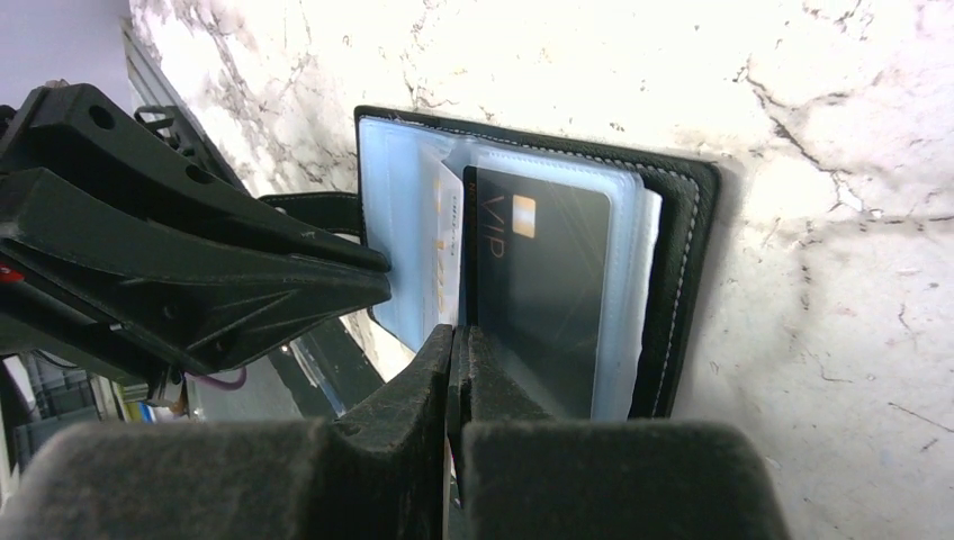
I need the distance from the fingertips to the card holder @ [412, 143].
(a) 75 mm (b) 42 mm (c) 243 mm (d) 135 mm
a

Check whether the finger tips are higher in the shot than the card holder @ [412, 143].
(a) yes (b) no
b

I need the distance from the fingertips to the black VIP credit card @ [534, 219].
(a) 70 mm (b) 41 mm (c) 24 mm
b

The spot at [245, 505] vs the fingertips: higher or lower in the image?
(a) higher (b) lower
b

